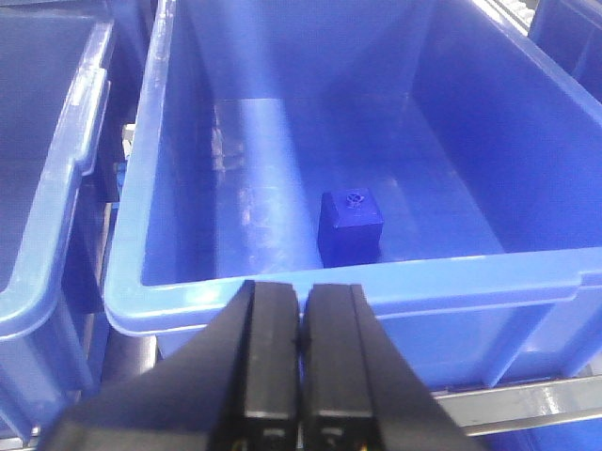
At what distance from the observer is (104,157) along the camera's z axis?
1.196 feet

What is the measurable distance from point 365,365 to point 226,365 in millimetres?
25

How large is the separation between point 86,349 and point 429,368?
0.229 metres

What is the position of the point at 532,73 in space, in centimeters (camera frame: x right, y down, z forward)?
(21.7, -11.8, 41.9)

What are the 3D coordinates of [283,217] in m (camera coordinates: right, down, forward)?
(-0.007, 0.013, 0.494)

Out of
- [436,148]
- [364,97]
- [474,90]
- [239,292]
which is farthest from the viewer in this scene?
[364,97]

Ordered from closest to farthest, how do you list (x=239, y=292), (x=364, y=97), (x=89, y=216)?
(x=239, y=292) < (x=89, y=216) < (x=364, y=97)

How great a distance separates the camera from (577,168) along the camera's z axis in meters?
0.374

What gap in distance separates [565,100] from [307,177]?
0.269m

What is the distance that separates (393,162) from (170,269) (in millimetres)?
351

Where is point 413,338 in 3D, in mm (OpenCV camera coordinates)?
(74, 81, 283)

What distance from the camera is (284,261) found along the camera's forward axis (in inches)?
17.61

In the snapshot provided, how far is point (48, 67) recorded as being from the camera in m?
0.486

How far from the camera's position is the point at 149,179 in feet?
0.930

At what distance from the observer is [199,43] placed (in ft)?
1.980

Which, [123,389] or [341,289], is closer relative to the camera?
[123,389]

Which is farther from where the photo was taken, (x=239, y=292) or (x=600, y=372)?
(x=600, y=372)

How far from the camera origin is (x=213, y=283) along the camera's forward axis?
22.9 cm

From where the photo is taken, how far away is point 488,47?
0.485 m

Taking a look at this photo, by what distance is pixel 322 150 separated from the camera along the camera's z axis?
587 millimetres

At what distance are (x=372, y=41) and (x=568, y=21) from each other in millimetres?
233

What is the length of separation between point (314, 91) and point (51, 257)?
1.608 ft

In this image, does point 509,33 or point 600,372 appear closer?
point 600,372
